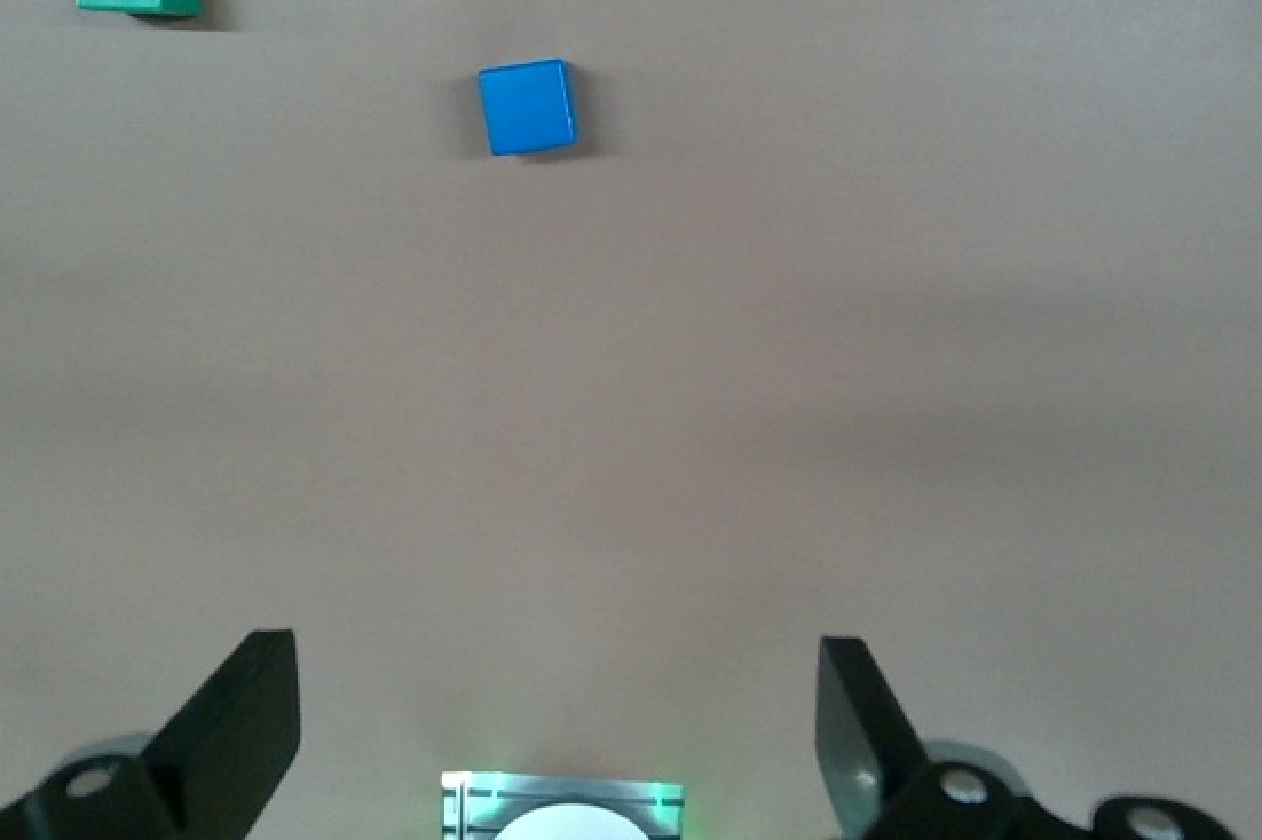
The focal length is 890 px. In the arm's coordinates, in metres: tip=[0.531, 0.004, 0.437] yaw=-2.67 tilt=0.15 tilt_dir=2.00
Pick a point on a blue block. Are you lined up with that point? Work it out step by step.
Blue block: at (525, 97)
Going straight down, the gripper lands at: (606, 252)
Gap right in the image ≈ -0.044 m
Gap up in the image ≈ 0.101 m
Image right, in the arm's axes = (cos(yaw), sin(yaw)) = (cos(-2.67), sin(-2.67)) = (-0.891, -0.454)
Image up, in the arm's axes = (-sin(yaw), cos(yaw)) = (0.454, -0.891)
Move = gap right × image right + gap up × image up = -0.044 × (-0.891, -0.454) + 0.101 × (0.454, -0.891) = (0.085, -0.070) m
Goal = tip + move = (0.531, 0.004) + (0.085, -0.070) = (0.616, -0.066) m
Distance to move = √(0.085² + (-0.070)²) = 0.110 m
Lined up (within 0.02 m)? 0.110 ≥ 0.02, so no
